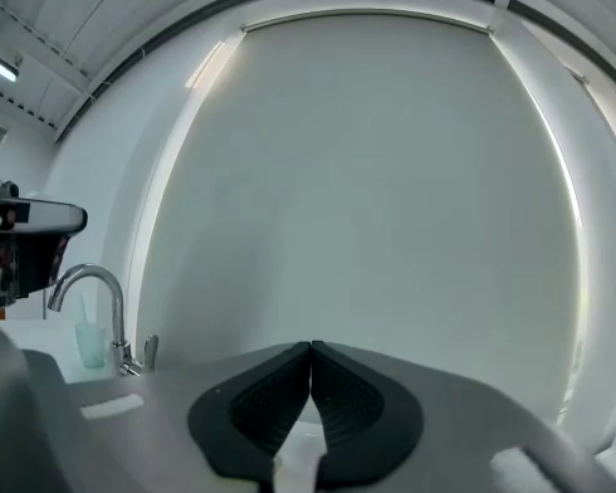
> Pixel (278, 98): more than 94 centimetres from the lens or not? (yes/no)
No.
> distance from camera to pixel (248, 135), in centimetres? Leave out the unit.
56.1
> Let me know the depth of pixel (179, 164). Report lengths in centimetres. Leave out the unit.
60.1
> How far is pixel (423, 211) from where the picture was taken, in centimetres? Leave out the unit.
41.5
